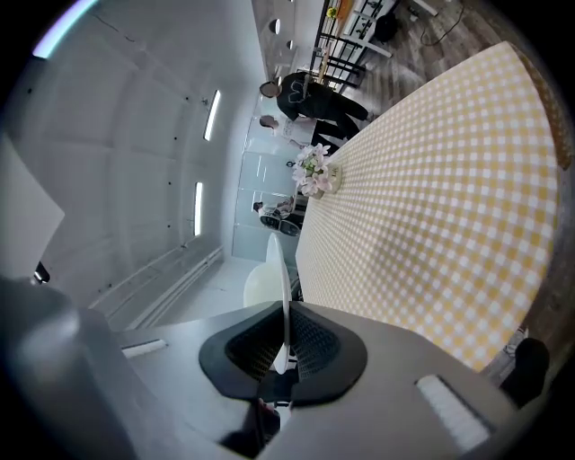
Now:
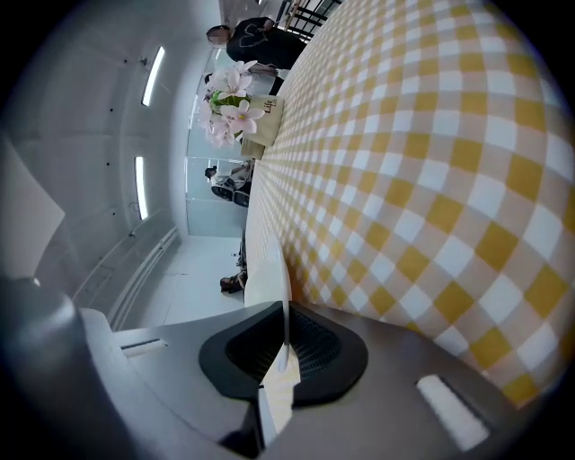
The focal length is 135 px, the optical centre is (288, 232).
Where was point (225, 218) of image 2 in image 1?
[269, 245]
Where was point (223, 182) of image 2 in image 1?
[271, 213]
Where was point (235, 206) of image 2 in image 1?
[280, 234]
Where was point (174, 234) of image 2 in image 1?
[219, 253]
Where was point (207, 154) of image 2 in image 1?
[257, 187]
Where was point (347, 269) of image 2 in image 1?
[377, 240]
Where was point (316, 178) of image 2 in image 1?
[366, 215]
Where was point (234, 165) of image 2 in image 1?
[278, 199]
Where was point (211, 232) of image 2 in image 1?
[252, 256]
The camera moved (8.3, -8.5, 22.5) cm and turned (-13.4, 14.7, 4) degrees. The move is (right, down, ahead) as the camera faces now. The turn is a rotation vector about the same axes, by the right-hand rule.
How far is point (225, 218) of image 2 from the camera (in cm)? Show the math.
Match in image 1: (269, 245)
Lens distortion: small
Corrected for the turn = (269, 245) rotated by (13.4, -14.7, -4) degrees = (231, 216)
Disparity in x = 231 − 225 = 6 px, too small to triangulate
Depth by eye ≈ 363.9 cm
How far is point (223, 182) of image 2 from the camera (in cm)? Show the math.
Match in image 1: (271, 213)
Lens distortion: too large to triangulate
Depth by eye ≈ 229.1 cm
